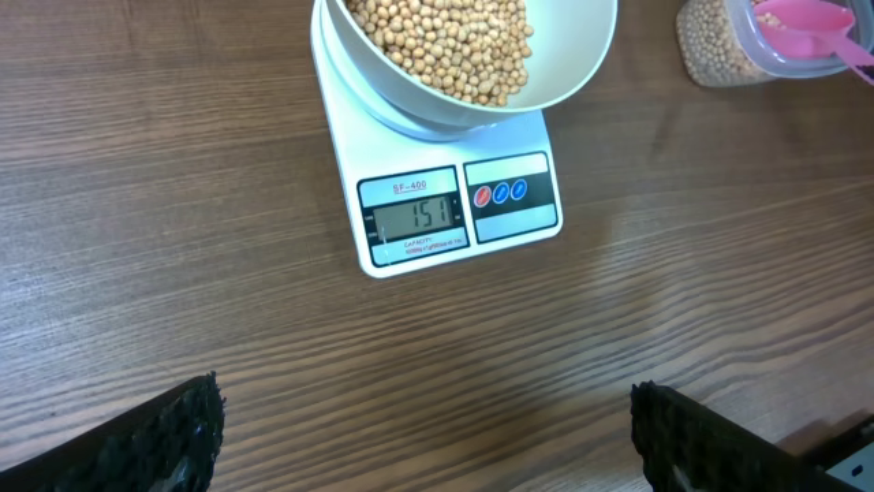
For alignment with the bowl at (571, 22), the direction of travel is right.
In the gripper's forward direction, the gap from the tips to the bowl measures 23.8 centimetres.
Along the tool axis, the scale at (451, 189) sits beyond the tool tip by 20.9 centimetres.
